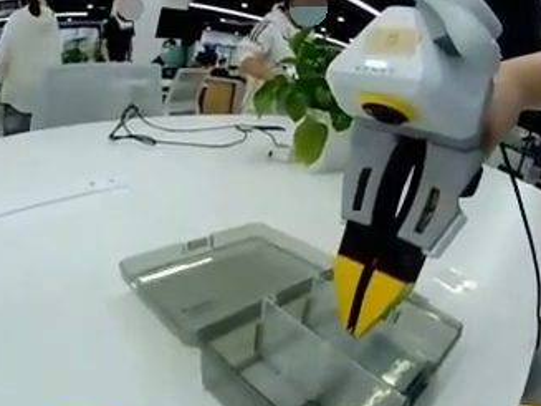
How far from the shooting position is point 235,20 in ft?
16.82

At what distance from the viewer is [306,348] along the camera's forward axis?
0.650ft

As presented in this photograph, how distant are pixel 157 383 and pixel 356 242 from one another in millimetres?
157

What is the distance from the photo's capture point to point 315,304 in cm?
26.7

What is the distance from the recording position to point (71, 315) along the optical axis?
0.793 ft

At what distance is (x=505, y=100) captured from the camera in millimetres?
171

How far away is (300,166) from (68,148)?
1.734ft

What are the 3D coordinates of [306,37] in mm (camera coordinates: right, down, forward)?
(68, -367, 707)

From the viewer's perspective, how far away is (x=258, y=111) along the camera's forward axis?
0.69 meters

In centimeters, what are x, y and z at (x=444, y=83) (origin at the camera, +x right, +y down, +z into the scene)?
(6.8, -5.2, 12.5)

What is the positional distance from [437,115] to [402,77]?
0.081 feet

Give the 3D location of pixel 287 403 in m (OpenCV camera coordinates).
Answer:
(0.008, 0.127, 0.197)

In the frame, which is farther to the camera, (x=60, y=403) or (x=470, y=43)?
(x=60, y=403)

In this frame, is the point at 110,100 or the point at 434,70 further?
the point at 110,100

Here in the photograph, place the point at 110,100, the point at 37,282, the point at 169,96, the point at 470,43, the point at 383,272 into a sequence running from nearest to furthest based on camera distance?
1. the point at 470,43
2. the point at 383,272
3. the point at 37,282
4. the point at 110,100
5. the point at 169,96

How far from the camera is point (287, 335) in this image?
0.21 m

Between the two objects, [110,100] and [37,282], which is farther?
[110,100]

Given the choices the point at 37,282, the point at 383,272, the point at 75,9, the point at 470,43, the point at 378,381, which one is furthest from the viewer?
the point at 75,9

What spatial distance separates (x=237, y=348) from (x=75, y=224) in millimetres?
284

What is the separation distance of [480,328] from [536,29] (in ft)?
16.62

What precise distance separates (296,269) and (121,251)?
0.18 metres

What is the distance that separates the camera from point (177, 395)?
192mm

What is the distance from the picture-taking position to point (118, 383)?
0.629 feet
